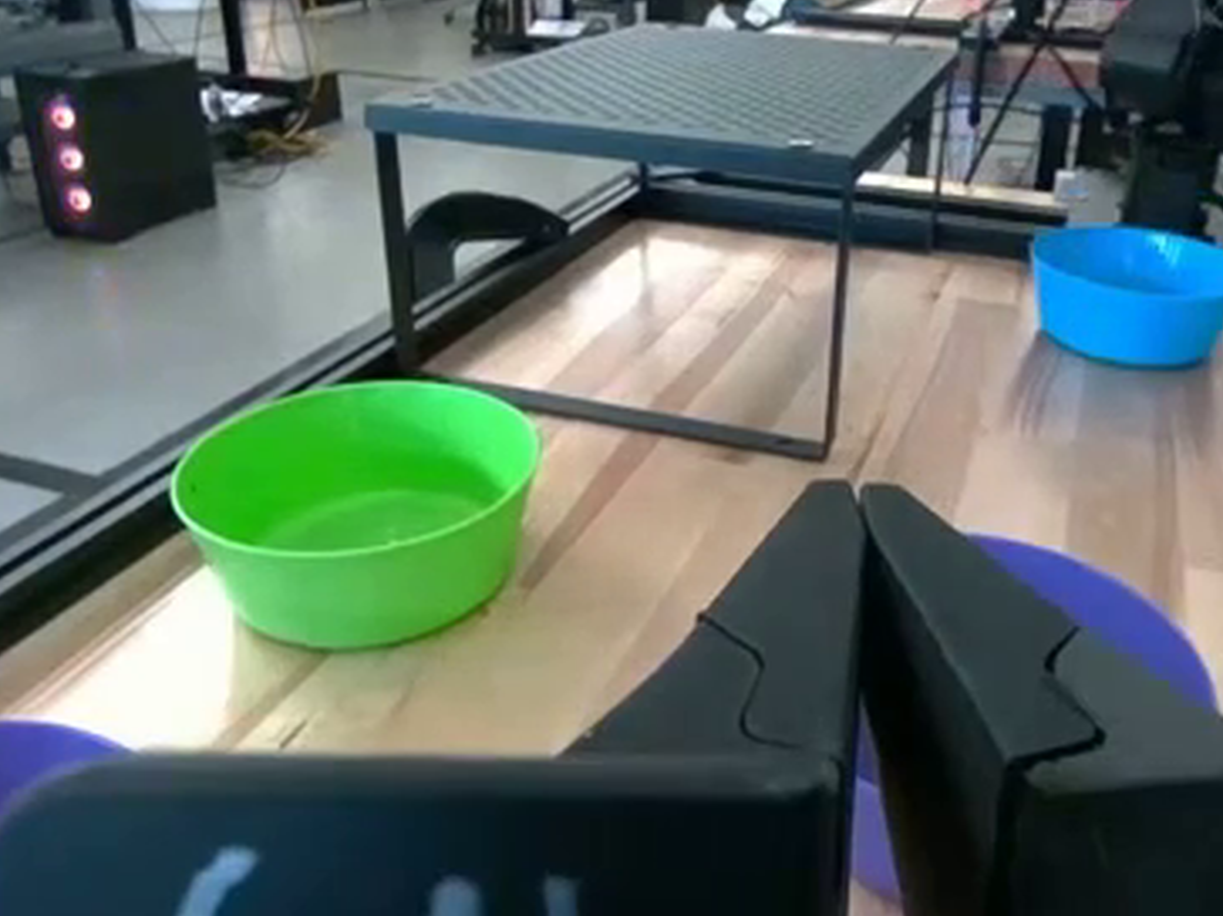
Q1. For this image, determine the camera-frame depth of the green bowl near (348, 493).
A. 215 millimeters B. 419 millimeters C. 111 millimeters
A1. B. 419 millimeters

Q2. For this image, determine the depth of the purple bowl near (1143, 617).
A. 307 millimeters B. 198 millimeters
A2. A. 307 millimeters

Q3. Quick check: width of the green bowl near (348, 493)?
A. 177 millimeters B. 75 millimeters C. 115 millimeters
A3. C. 115 millimeters

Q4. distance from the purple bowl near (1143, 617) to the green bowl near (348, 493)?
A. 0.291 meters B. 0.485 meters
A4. A. 0.291 meters

